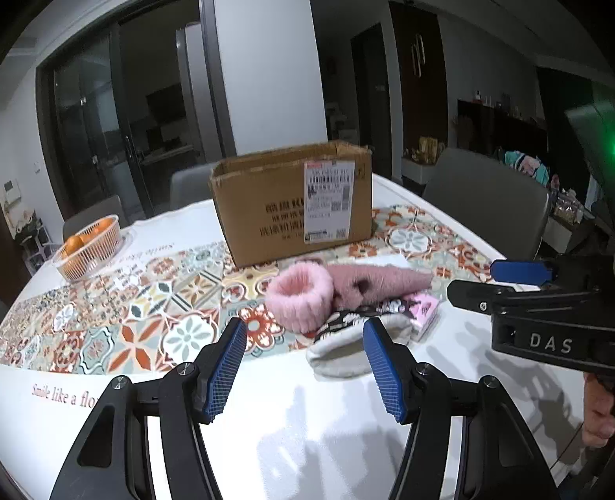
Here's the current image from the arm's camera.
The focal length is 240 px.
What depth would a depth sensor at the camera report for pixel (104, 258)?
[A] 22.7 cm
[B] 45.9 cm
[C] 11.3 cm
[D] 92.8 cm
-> [B] 45.9 cm
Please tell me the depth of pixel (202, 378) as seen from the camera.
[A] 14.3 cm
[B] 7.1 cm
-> [B] 7.1 cm
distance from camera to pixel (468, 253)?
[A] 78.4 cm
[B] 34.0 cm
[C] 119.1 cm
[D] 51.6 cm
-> [B] 34.0 cm
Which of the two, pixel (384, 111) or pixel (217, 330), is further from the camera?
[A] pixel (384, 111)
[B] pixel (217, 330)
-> [A] pixel (384, 111)
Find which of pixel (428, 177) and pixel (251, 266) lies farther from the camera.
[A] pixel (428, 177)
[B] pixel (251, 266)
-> [A] pixel (428, 177)
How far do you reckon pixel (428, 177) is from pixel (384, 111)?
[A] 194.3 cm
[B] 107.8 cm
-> [B] 107.8 cm
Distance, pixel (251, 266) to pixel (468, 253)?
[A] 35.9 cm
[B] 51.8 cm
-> [A] 35.9 cm
